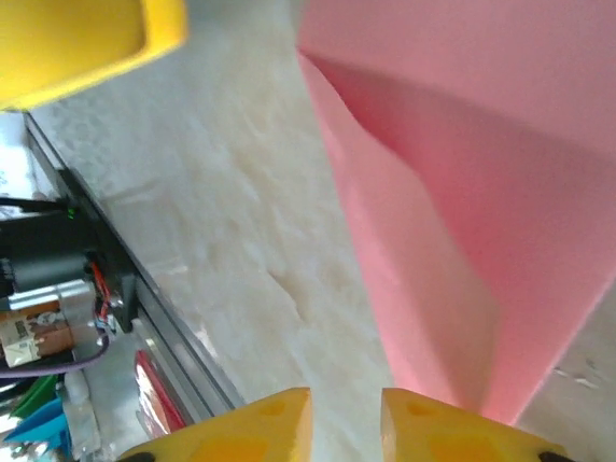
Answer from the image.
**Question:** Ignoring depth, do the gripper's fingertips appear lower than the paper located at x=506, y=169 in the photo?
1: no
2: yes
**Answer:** 2: yes

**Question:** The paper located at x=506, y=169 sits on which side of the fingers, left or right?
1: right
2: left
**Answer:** 1: right

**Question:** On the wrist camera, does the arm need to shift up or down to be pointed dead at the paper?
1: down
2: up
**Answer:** 2: up

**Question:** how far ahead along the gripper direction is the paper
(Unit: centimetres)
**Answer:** 1.5 centimeters

